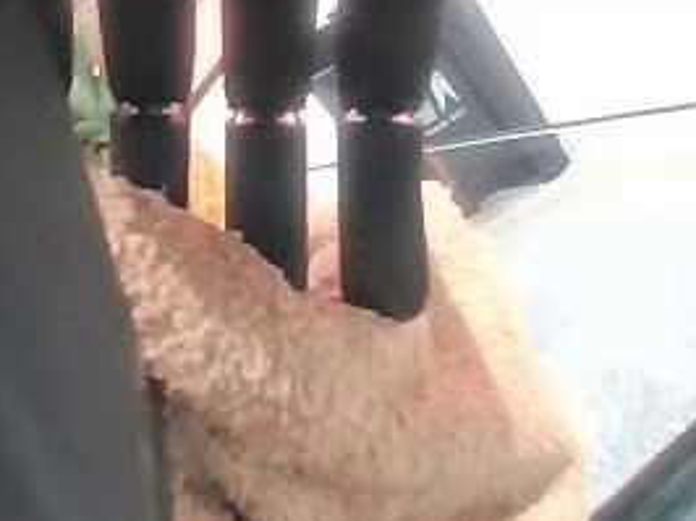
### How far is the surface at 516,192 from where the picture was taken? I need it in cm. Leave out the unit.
106.7

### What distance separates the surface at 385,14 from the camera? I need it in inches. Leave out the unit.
4.1

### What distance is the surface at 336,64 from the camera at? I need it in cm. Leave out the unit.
11.4

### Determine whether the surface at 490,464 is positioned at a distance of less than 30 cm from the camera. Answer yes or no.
yes

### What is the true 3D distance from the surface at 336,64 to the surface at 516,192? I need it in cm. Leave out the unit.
97.8

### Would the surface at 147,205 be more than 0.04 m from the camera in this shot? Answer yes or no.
yes

